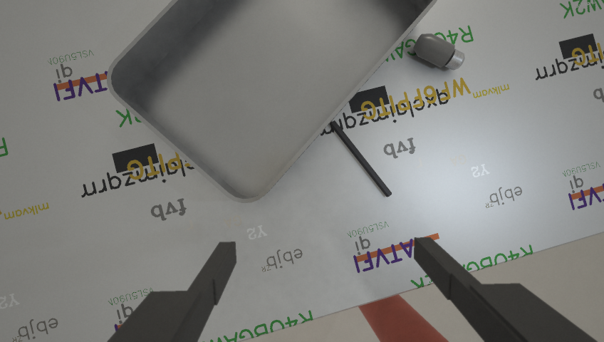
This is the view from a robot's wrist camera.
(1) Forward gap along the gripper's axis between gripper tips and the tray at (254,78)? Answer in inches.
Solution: ~6 inches.
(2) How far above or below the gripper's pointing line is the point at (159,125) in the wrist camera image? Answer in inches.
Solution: Up 2 inches.
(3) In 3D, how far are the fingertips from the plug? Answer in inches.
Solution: ~9 inches.
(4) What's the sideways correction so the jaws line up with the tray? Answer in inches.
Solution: Left 2 inches.
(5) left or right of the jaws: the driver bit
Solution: Right.
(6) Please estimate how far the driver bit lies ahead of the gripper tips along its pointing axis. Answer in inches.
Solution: ~6 inches.
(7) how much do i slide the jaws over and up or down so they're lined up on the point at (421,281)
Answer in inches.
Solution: Right 4 inches, down 3 inches.
